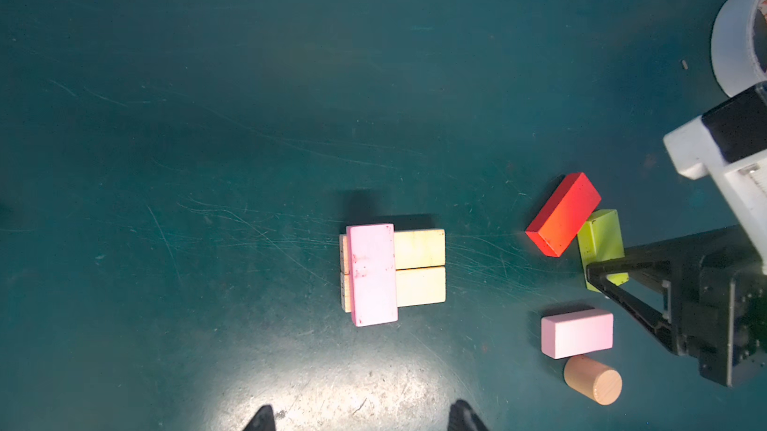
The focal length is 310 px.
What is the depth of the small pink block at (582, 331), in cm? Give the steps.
Physical size ~ 6.4 cm
Opposite edges: (541, 339), (612, 327)
Size in the image = sqrt((612 - 541)**2 + (339 - 327)**2) = 72 px
Depth = focal length * physical size / size in the image = 310 * 6.4 / 72 = 27.6 cm
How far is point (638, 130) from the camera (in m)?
0.279
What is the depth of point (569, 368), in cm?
27.3
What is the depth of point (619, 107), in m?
0.273
